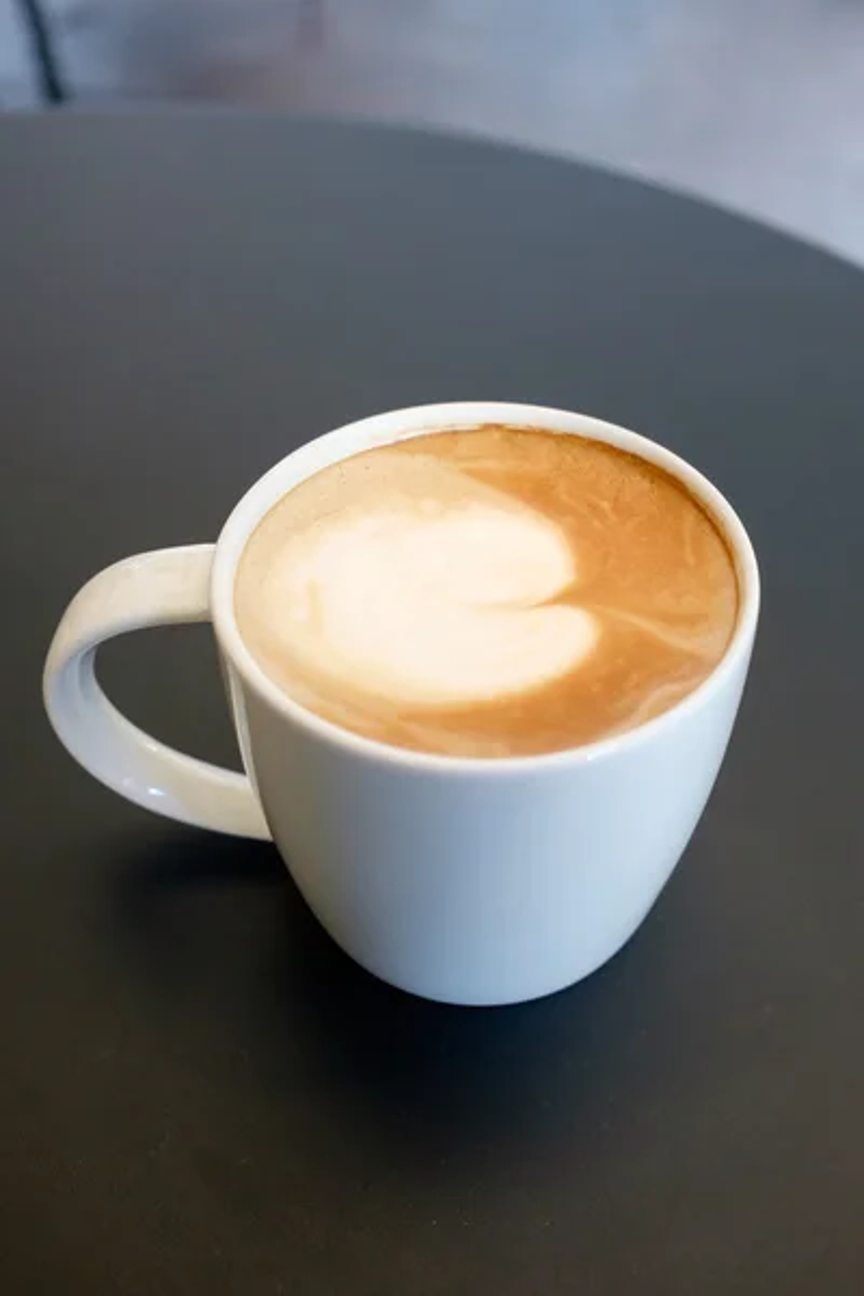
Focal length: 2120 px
Along the camera's viewing axis, the cup handle at pixel <111, 729> is 37.3 centimeters out.
The cup handle at pixel <111, 729> measures 3.2 centimeters across.
A ruler laid along the cup rim at pixel <452, 424> would read about 9.3 centimeters.
For the cup rim at pixel <452, 424> versus the white ceramic cup at pixel <415, 813>, the deeper object is the cup rim.
The white ceramic cup at pixel <415, 813> measures 9.2 centimeters across.
